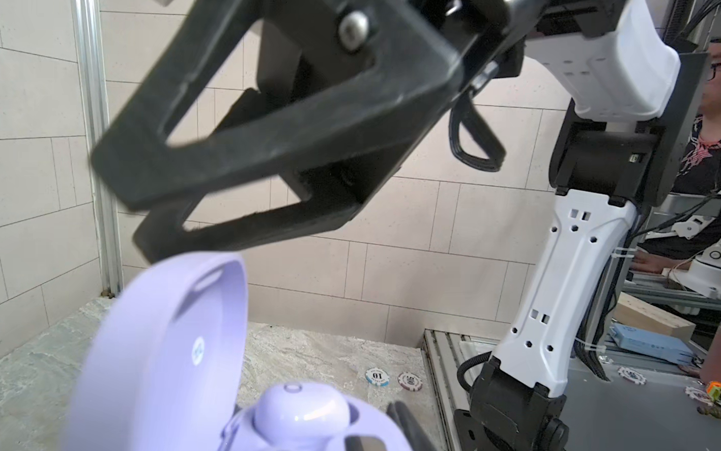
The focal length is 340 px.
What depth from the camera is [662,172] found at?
0.35 metres

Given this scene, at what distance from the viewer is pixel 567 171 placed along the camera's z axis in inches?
15.36

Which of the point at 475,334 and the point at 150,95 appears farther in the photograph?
the point at 475,334

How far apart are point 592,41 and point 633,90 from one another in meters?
0.10

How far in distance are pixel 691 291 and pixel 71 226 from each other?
1.59 m

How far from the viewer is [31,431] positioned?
0.39 m

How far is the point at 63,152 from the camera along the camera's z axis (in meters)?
0.59

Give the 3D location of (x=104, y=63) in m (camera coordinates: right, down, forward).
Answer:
(-0.523, -0.309, 0.627)

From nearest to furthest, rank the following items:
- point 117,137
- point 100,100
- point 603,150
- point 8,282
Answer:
1. point 117,137
2. point 603,150
3. point 8,282
4. point 100,100

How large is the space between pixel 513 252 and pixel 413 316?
0.23 meters

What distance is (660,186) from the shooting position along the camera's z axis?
0.36 m

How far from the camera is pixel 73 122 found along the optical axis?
23.91 inches

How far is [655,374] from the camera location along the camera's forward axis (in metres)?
0.72

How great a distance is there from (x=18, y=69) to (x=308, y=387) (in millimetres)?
749

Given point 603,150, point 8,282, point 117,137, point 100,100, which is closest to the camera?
point 117,137

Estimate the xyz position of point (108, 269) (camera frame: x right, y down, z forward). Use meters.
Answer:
(-0.591, 0.096, 0.723)

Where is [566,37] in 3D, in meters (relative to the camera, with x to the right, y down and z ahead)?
(0.125, -0.109, 0.231)

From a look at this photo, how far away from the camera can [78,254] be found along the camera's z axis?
0.65 meters

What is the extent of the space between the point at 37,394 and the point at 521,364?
2.144 feet

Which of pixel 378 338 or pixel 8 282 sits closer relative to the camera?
pixel 8 282

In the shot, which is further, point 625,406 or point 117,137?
point 625,406

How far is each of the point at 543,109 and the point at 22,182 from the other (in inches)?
36.15

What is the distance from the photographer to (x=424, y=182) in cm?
68.1
